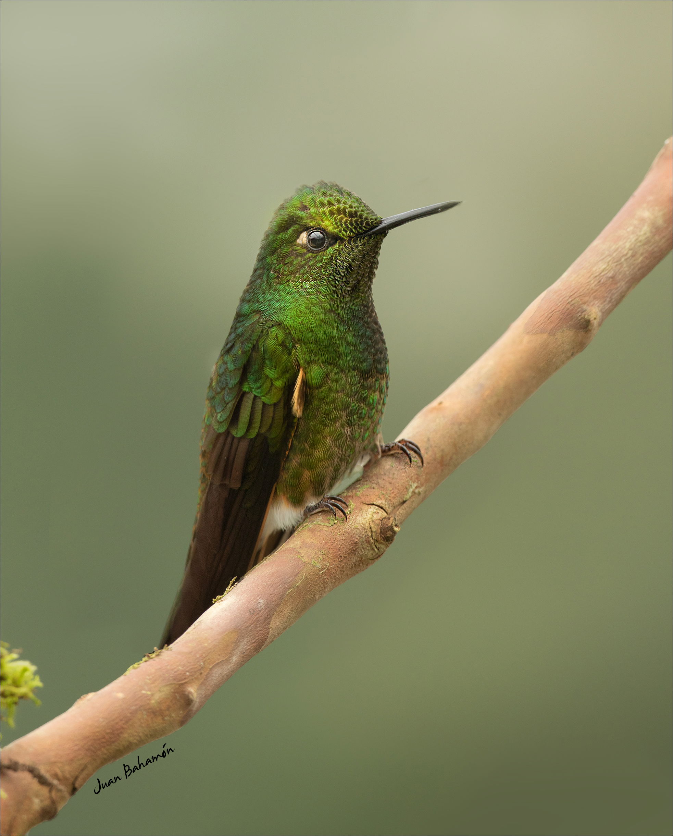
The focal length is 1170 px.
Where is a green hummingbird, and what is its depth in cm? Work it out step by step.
Position in the image: (290, 391)
Opposite edges: (170, 642), (353, 194)
Apparent size = √((353 - 170)² + (642 - 194)²) = 484 px
True size ≈ 9.1 cm
Depth = focal length · true size / apparent size = 1170 · 9.1 / 484 = 22.0 cm
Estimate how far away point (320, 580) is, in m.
0.195
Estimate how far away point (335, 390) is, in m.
0.219
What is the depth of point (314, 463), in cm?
22.3
